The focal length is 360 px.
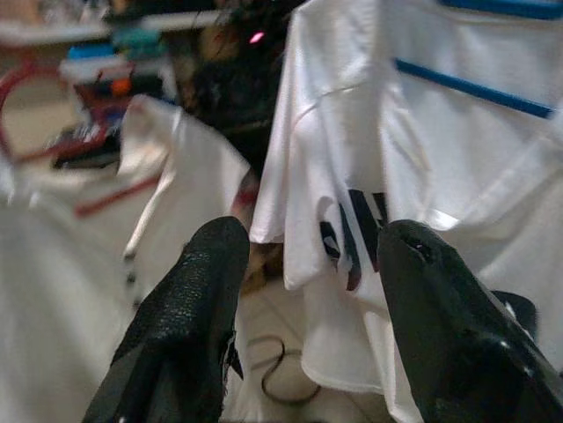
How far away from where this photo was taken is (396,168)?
32.1 centimetres

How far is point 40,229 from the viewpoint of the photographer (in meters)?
0.277

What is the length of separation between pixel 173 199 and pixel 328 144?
16.6 cm

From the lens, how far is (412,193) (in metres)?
0.318

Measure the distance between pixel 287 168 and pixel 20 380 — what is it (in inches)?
12.09

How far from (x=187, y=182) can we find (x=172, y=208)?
2.9cm

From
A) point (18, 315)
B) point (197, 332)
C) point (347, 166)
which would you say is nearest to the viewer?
point (197, 332)

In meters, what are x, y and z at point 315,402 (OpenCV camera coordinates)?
(0.075, 0.489, 0.920)

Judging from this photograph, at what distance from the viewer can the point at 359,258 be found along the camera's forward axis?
404 mm

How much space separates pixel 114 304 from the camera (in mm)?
327

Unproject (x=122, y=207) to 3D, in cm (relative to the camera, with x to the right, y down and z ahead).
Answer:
(-14.7, -0.3, 32.3)

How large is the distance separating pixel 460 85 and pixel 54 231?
344mm

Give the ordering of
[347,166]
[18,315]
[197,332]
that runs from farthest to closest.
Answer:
[347,166] → [18,315] → [197,332]

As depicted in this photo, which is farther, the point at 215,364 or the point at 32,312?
the point at 32,312

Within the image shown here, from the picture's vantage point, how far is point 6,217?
0.847 feet

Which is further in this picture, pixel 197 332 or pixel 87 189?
pixel 87 189

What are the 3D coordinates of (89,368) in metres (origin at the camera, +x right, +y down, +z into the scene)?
(-0.176, 0.141, 0.321)

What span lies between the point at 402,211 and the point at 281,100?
7.01 inches

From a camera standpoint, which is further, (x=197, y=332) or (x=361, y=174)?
(x=361, y=174)

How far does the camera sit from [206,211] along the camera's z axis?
0.383 meters

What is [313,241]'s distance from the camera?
420 mm

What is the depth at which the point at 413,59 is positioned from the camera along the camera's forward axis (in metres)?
0.305

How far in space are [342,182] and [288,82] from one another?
4.74 inches
